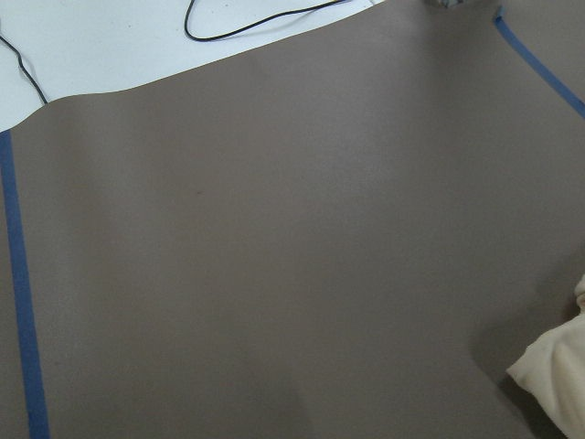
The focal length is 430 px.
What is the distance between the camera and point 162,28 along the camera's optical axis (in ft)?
1.751

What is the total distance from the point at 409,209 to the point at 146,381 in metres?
0.186

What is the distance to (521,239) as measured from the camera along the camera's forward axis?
0.853 feet

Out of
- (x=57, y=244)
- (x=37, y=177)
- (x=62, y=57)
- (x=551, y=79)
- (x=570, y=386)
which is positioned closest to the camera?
(x=570, y=386)

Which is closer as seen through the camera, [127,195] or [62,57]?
[127,195]

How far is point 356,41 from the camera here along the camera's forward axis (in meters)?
0.353

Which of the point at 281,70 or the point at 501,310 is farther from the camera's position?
the point at 281,70

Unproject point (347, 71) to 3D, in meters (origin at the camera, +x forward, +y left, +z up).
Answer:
(0.336, -0.043, 0.119)

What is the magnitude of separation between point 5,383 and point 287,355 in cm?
15.6

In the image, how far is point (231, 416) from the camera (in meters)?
0.219

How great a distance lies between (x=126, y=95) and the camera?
33.3cm

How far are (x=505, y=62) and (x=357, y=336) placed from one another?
25.0 centimetres

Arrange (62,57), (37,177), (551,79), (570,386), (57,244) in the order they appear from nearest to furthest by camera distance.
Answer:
(570,386) → (57,244) → (37,177) → (551,79) → (62,57)

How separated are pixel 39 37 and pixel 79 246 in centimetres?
40.7

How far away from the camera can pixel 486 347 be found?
0.230 m

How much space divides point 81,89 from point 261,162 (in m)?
0.312

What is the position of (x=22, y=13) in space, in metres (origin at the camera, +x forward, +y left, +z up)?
(0.561, 0.360, 0.278)

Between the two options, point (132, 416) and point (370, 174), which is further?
point (370, 174)

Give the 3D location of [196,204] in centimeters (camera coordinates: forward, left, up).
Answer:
(28.2, 6.4, 1.2)

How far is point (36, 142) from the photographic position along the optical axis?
0.314 metres

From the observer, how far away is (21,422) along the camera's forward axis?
0.222m

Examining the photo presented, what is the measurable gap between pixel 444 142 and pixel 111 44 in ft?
1.411

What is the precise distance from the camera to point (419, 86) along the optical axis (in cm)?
32.6
